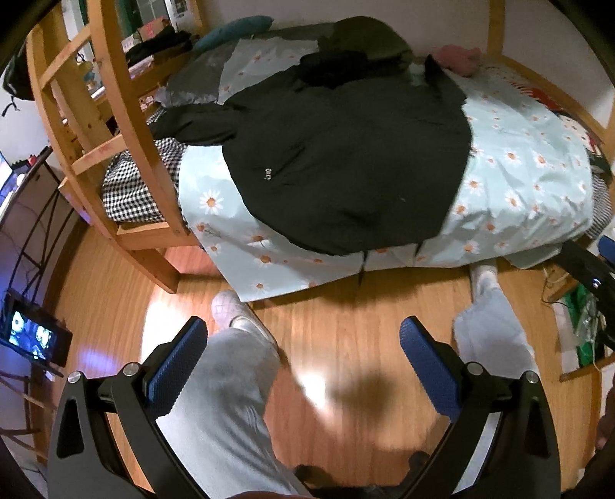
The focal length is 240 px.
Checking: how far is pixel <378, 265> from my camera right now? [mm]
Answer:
I'd say 680 millimetres.
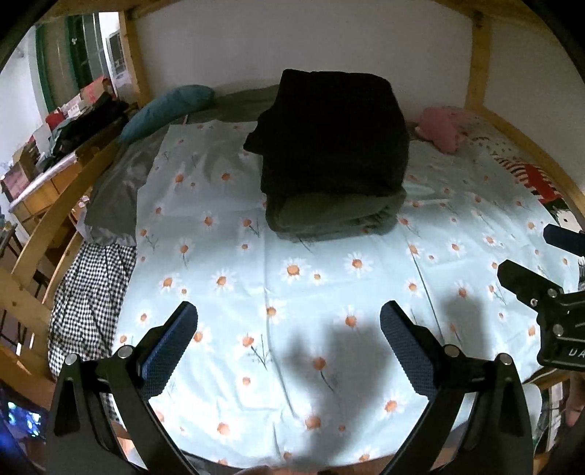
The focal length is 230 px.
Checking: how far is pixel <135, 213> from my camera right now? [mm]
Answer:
I'd say 556 millimetres.
